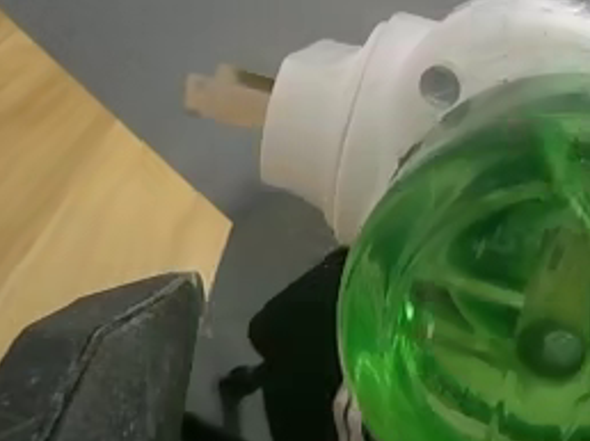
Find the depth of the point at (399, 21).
14.4 cm
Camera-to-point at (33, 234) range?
46.1 cm
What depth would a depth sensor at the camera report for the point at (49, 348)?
8.1 cm
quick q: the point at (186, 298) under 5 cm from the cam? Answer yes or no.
no
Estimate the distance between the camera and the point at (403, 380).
10.1 cm
